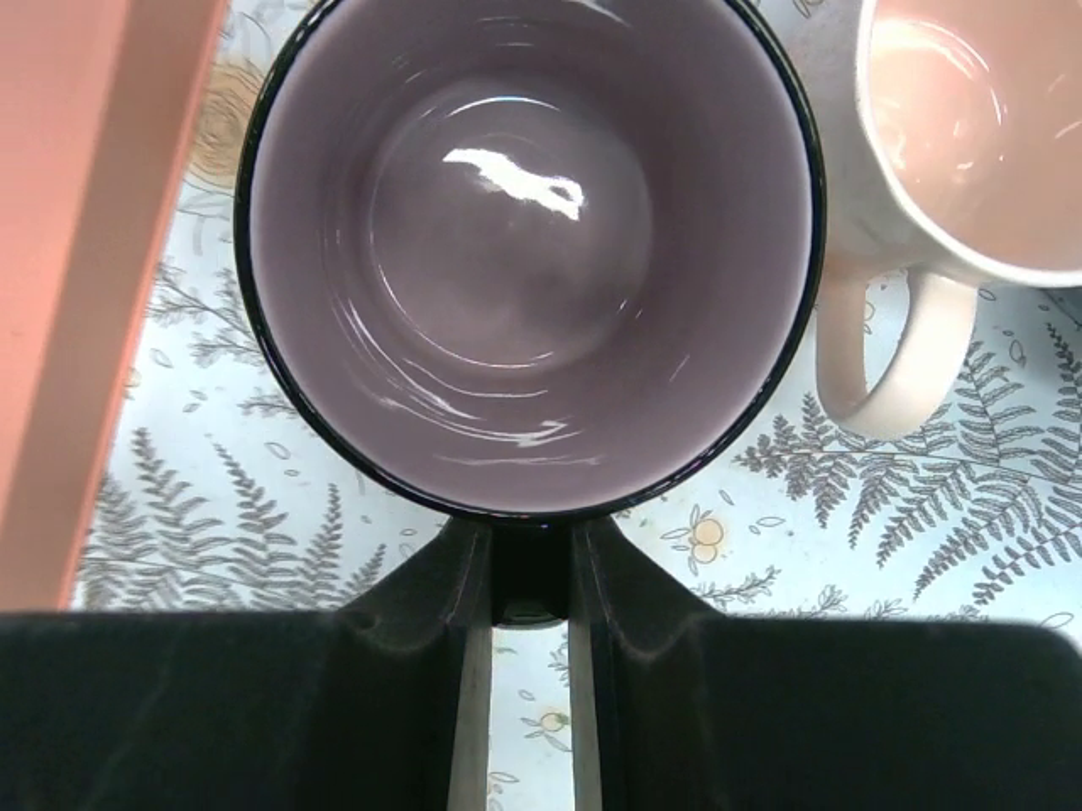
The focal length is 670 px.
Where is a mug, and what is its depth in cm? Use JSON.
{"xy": [528, 228], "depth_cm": 14.6}
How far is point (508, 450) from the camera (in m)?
0.123
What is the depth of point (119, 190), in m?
0.199
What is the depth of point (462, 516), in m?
0.111
